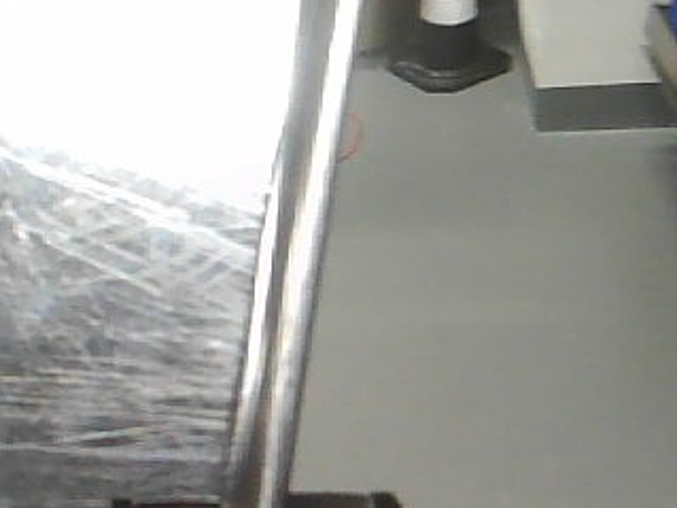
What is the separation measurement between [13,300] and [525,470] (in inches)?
54.64

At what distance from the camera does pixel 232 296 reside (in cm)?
16.0

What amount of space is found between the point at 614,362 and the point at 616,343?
5.0cm

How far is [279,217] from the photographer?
5.11 inches

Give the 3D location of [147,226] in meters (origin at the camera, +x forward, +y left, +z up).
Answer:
(0.163, 0.030, 0.004)

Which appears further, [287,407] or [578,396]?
[578,396]

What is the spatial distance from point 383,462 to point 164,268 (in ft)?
4.86

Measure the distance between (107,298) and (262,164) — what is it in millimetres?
33

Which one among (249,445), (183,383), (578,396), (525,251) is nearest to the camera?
(249,445)

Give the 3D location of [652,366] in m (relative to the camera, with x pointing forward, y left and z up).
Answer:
(1.663, -0.477, -0.173)

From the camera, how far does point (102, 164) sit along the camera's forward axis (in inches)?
6.56

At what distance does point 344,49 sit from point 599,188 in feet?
6.75

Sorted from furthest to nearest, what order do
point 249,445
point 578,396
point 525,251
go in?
1. point 525,251
2. point 578,396
3. point 249,445

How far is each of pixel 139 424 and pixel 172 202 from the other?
0.115ft

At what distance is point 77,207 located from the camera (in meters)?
0.17

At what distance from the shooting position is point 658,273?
1881 mm

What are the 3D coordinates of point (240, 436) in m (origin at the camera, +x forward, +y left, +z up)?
(0.121, 0.011, -0.021)

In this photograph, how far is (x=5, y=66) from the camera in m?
0.17

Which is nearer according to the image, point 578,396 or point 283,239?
point 283,239

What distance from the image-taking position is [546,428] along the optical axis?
1.55 metres

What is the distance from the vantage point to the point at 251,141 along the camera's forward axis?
16.0 centimetres

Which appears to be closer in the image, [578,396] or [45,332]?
[45,332]

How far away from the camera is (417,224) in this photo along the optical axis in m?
2.13
